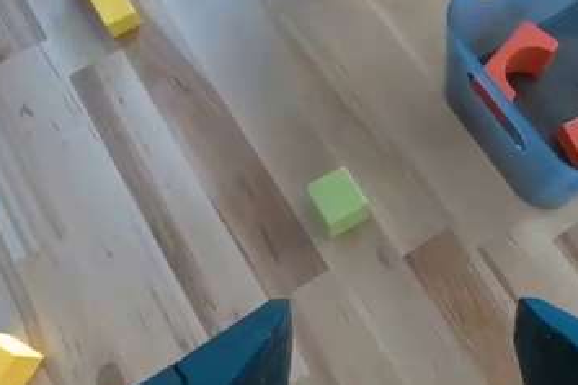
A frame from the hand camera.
> From the camera's perspective, if the gripper moves sideways to knock the yellow arch-shaped block at (10,359) aside, is the gripper side farthest from the yellow arch-shaped block at (10,359) its right or left?
right
> Is it true that the yellow arch-shaped block at (10,359) is anywhere but the left half of the image?
no
